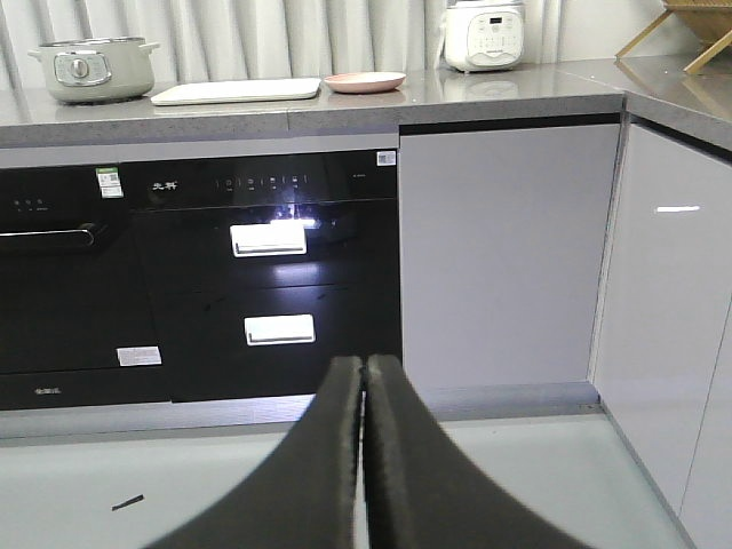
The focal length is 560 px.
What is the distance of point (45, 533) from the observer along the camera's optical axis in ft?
4.08

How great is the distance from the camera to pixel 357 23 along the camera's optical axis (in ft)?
5.51

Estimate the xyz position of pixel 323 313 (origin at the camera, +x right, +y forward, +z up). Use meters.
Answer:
(-0.101, 1.369, -0.135)

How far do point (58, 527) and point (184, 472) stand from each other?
0.28 m

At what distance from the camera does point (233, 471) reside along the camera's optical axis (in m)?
1.39

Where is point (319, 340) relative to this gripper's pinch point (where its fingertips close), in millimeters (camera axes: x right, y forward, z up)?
(-112, 1282, -173)

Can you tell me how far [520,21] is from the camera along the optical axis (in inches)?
59.08

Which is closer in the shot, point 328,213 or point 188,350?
point 328,213

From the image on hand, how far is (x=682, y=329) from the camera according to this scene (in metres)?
1.00

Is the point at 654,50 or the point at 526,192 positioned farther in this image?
the point at 654,50

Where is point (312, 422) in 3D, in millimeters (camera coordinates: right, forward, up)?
(-8, 89, -26)

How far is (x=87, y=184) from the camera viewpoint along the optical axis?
48.08 inches

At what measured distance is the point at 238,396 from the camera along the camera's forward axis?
147.2 centimetres

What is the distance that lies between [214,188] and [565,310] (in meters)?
0.86

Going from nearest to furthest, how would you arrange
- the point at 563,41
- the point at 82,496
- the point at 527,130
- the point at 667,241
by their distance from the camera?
the point at 667,241 < the point at 527,130 < the point at 82,496 < the point at 563,41

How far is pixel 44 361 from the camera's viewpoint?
1401 mm

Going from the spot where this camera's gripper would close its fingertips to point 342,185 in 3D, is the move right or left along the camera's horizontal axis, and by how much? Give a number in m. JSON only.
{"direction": "left", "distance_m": 0.049}

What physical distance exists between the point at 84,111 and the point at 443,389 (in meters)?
1.08

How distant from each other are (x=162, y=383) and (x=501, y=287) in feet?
2.87

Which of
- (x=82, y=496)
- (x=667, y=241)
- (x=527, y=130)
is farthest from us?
(x=82, y=496)

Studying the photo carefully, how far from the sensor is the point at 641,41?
66.99 inches

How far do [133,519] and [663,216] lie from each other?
126.4 centimetres

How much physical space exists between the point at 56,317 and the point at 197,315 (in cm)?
32.5

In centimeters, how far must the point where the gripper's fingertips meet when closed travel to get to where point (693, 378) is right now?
103.9

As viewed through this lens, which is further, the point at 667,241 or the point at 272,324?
the point at 272,324

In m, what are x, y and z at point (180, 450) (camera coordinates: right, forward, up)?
(-0.475, 1.470, -0.493)

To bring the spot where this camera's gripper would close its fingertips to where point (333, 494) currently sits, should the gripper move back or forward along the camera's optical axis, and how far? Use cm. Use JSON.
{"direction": "back", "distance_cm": 5.1}
